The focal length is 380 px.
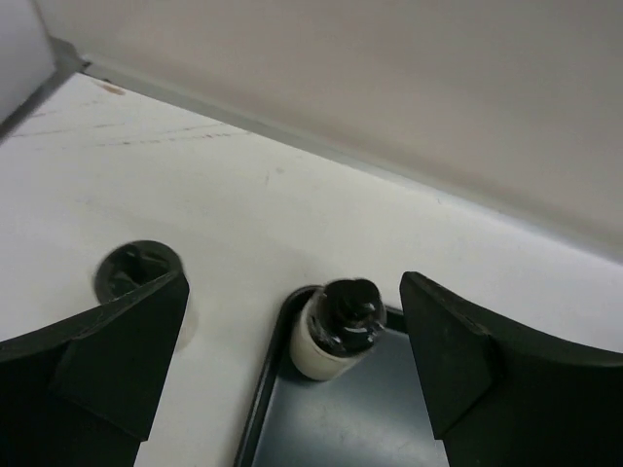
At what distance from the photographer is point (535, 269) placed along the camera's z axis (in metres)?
0.48

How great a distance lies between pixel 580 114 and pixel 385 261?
0.24 metres

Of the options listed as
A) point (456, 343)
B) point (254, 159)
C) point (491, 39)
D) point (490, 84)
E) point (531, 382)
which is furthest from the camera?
point (254, 159)

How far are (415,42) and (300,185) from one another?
7.88 inches

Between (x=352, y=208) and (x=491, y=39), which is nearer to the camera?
(x=491, y=39)

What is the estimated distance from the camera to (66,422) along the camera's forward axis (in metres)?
0.08

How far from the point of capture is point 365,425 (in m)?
0.35

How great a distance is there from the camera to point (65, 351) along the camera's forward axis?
7.8 cm

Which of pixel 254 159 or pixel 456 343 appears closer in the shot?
pixel 456 343

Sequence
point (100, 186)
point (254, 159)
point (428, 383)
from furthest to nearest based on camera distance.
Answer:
1. point (254, 159)
2. point (100, 186)
3. point (428, 383)

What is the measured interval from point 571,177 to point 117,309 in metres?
0.51

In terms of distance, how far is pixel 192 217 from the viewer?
42.4 centimetres

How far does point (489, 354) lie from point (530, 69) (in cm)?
37.2

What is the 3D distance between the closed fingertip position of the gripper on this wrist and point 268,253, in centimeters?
27.3

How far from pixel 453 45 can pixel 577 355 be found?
36.5 centimetres

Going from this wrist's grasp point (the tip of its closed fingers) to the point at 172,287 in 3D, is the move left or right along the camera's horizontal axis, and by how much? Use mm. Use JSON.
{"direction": "left", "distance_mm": 43}

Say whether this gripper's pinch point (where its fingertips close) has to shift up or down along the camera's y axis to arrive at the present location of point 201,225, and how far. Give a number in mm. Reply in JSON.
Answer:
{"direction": "up", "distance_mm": 32}

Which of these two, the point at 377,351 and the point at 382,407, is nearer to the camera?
the point at 382,407

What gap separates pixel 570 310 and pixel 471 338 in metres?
0.48

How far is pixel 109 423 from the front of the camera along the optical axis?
0.09 meters

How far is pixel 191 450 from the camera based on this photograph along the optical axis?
31.6 cm

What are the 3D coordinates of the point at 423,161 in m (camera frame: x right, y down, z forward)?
(0.154, -0.100, 0.487)

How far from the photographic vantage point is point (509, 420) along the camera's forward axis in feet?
0.23

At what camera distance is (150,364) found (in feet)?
0.39

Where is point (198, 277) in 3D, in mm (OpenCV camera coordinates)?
(-110, 40, 391)

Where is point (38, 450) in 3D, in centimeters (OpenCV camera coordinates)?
(-5.2, 4.1, 7.3)

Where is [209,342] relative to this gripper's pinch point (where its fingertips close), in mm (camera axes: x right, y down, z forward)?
(-86, 83, 212)
